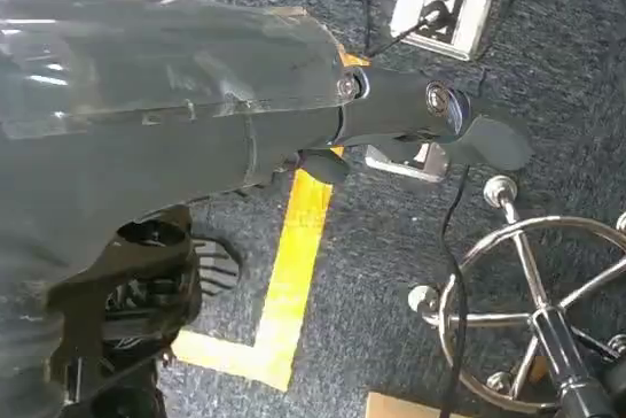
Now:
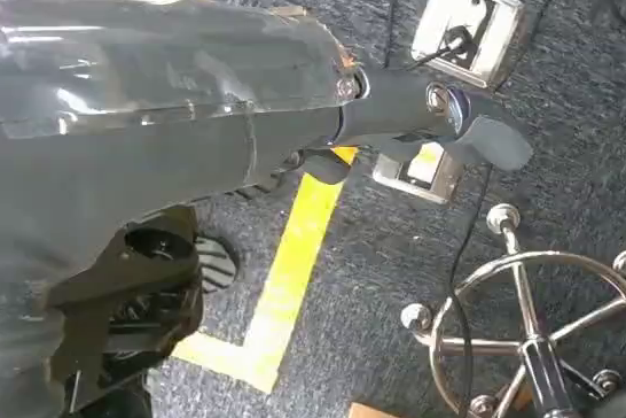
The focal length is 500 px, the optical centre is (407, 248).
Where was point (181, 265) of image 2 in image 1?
[174, 251]
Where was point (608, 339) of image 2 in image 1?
[618, 303]
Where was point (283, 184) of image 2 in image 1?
[279, 178]
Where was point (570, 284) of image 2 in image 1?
[574, 250]
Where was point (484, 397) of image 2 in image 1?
[500, 374]
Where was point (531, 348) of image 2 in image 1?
[541, 317]
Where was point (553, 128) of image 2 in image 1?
[541, 94]
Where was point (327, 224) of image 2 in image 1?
[325, 214]
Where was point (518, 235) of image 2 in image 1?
[517, 207]
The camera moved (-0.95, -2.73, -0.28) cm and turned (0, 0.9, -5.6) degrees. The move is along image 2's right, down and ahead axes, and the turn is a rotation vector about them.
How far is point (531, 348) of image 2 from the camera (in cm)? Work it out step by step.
Match in image 1: (541, 317)
Lens distortion: small
Corrected for the turn = (541, 317) rotated by (0, -0.9, 5.6) degrees = (525, 329)
Shift in y = 329 − 348 = -19 px
Pixels from centre = 329 − 248 = 81 px
Depth = (focal length × move down − pixels from centre × move ahead) ÷ shift = (500 × (-2.73) − 81 × (-0.28)) ÷ (-19) = (-1365 − (-22.68)) ÷ (-19) = -1342.32 ÷ (-19) = 70.6 cm
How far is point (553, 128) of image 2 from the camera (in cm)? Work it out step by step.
Match in image 1: (541, 94)
Lens distortion: small
Corrected for the turn = (541, 94) rotated by (0, -0.9, 5.6) degrees = (547, 108)
Shift in y = 108 − 128 = -20 px
Pixels from centre = 108 − 248 = -140 px
Depth = (focal length × move down − pixels from centre × move ahead) ÷ shift = (500 × (-2.73) − (-140) × (-0.28)) ÷ (-20) = (-1365 − 39.2) ÷ (-20) = -1404.2 ÷ (-20) = 70.2 cm
